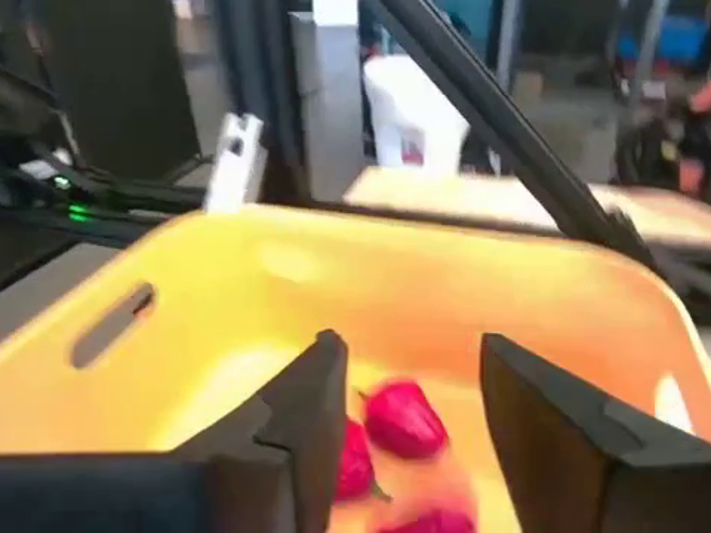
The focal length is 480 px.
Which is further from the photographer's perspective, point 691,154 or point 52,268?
point 52,268

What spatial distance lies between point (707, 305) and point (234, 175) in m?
0.271

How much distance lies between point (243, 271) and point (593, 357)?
0.154m

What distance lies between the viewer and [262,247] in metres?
0.219

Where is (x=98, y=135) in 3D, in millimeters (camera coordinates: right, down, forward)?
(-1137, -581, 2156)

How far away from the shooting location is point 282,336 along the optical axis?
0.796 ft

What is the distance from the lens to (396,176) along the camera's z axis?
0.452 m

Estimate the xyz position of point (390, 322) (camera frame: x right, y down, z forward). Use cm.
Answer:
(1.6, 2.5, 22.0)

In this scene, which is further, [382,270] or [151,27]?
[151,27]

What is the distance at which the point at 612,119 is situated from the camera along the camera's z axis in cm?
218.1

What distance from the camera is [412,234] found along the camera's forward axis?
197mm

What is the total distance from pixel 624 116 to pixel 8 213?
243.5 centimetres

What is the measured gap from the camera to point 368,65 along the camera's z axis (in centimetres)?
201.0

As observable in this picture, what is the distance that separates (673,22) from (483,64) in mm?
2837

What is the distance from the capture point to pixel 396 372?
231 millimetres

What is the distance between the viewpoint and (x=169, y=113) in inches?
98.53

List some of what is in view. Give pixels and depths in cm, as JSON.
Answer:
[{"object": "yellow basket", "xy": [562, 320], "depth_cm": 18.9}]

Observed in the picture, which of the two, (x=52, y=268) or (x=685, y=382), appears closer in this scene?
(x=685, y=382)
